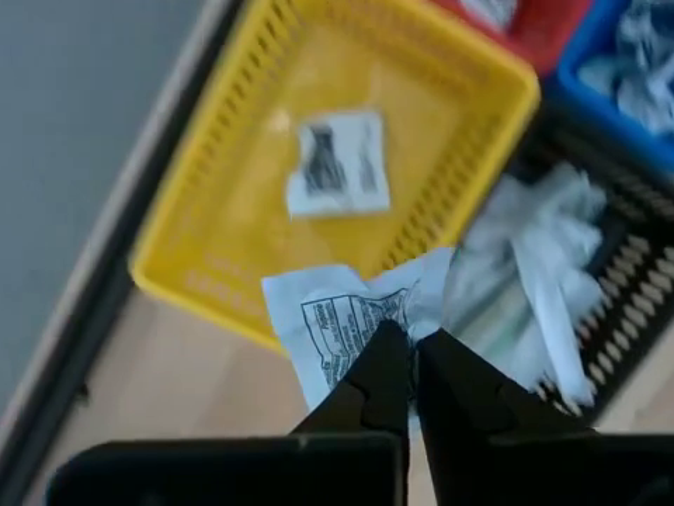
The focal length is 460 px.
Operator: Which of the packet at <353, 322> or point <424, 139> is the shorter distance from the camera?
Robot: The nearer one is the packet at <353, 322>.
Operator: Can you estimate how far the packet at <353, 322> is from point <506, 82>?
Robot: It's about 13.1 cm.
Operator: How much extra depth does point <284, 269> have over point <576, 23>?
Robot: Point <284, 269> is farther by 7.0 cm.
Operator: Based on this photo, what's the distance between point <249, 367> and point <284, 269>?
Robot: Roughly 6.1 cm.
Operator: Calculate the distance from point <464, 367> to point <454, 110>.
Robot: About 17.7 cm, straight-line.
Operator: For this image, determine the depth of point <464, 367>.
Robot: Roughly 7.7 cm from the viewpoint.
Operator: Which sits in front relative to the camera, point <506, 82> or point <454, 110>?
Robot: Going with point <506, 82>.
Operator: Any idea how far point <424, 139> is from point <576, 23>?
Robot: roughly 8.2 cm
